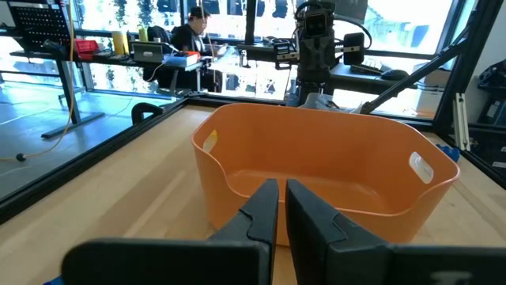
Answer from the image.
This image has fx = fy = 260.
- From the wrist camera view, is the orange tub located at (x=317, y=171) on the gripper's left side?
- no
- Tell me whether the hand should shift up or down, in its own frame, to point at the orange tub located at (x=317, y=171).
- down
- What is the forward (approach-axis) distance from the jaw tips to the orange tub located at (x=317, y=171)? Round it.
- 29 centimeters
